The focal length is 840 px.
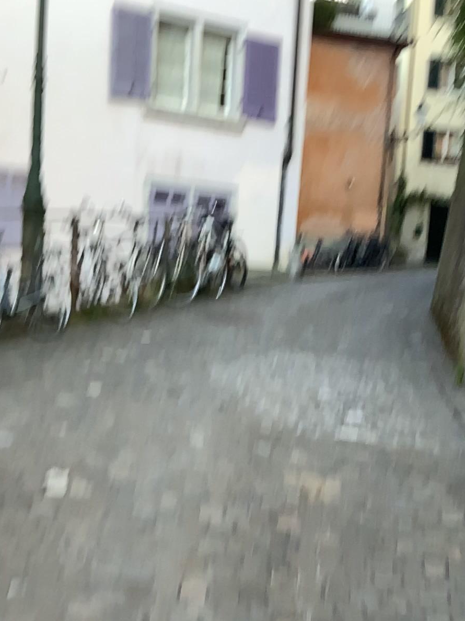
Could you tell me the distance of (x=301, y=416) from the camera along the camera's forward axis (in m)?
4.77

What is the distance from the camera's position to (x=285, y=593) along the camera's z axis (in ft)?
8.87

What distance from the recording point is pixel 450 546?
10.4 ft

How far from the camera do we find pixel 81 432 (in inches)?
164

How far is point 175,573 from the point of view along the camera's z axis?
277 cm

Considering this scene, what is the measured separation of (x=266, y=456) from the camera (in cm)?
406

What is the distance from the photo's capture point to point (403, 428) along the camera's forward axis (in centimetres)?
472

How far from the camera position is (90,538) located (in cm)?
296
